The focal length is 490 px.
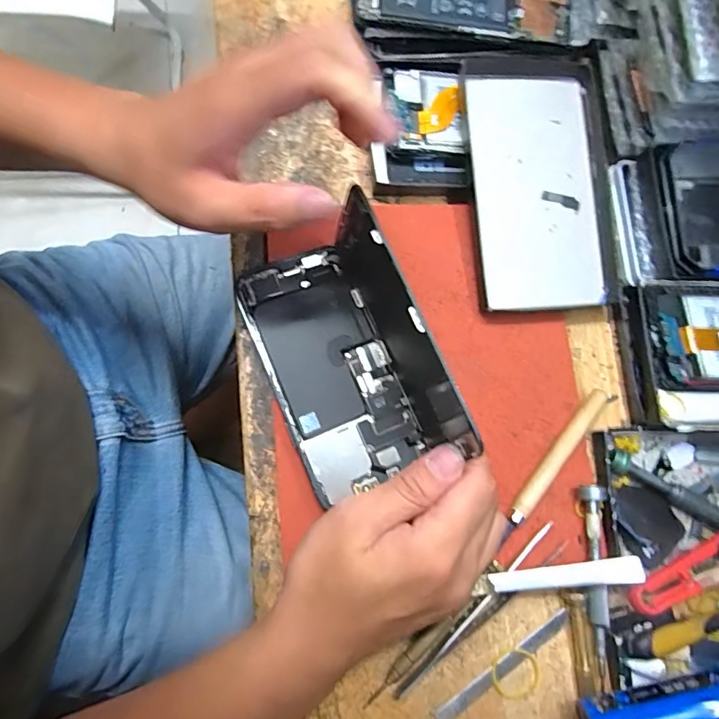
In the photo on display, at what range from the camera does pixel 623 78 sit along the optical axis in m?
0.37

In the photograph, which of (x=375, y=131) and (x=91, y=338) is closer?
(x=375, y=131)

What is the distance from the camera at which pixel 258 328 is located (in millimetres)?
310

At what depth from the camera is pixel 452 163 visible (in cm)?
35.8

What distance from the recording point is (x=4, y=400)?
308 mm

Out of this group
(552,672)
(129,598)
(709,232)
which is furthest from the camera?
(129,598)

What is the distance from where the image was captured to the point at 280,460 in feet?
1.00

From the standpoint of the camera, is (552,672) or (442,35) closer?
(552,672)

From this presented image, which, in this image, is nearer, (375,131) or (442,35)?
(375,131)

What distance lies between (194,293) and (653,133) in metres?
0.45

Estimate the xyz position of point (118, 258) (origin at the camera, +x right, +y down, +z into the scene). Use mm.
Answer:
(-255, -107, 521)

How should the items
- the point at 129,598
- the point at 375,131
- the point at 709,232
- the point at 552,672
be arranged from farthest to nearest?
the point at 129,598 > the point at 709,232 > the point at 552,672 > the point at 375,131

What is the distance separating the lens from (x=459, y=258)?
1.135ft

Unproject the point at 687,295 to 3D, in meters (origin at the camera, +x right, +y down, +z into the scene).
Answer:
(0.220, -0.043, 0.330)

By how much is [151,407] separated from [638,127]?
48.0 centimetres

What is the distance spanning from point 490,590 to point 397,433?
0.10 meters

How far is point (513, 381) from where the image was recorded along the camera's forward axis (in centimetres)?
33.2

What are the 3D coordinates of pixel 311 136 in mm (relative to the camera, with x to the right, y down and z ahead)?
(-35, -163, 360)

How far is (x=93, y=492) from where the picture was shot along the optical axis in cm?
41.1

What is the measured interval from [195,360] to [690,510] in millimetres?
469

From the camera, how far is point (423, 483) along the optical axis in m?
0.25

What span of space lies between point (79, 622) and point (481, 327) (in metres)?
0.40

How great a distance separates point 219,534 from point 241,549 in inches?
1.19
